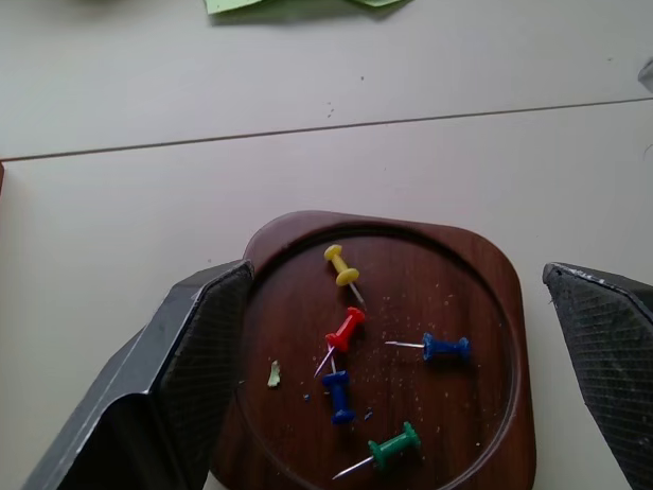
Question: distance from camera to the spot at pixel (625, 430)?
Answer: 6.8 cm.

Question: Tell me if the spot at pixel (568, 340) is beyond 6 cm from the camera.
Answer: Yes.

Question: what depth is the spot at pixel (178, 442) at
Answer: 5.7 cm.

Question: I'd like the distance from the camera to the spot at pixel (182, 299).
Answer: 6.6 cm.

